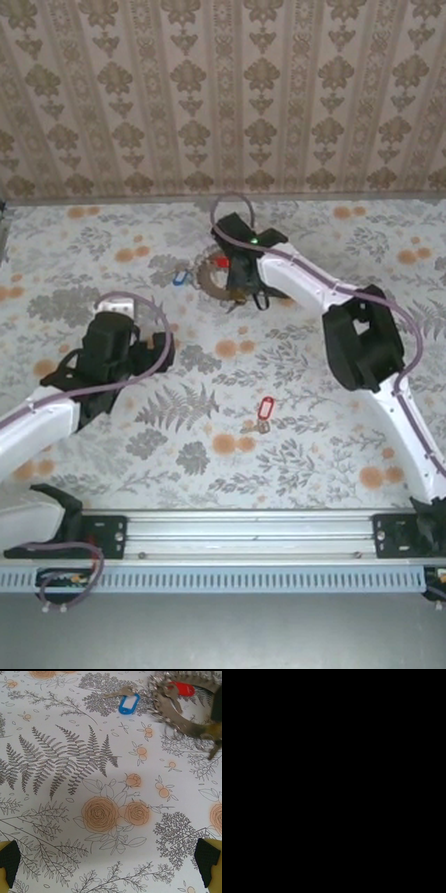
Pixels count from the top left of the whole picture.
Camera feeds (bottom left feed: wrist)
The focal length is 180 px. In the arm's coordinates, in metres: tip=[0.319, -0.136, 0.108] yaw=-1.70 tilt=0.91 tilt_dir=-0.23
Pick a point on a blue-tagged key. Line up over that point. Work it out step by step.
Blue-tagged key: pixel (129, 703)
Where the gripper would land: (94, 858)
Offset right in the picture ≈ 0.047 m
Offset up in the picture ≈ 0.210 m
Picture right, in the arm's axes = (cos(yaw), sin(yaw)) = (cos(-1.70), sin(-1.70)) = (-0.129, -0.992)
Picture up, in the arm's axes = (-sin(yaw), cos(yaw)) = (0.992, -0.129)
Move = offset right × picture right + offset up × picture up = 0.047 × (-0.129, -0.992) + 0.210 × (0.992, -0.129) = (0.202, -0.074) m
Goal = tip + move = (0.319, -0.136) + (0.202, -0.074) = (0.521, -0.210) m
Length of the move = √(0.202² + (-0.074)²) = 0.215 m
Already lined up (within 0.02 m)? 0.215 ≥ 0.02, so no
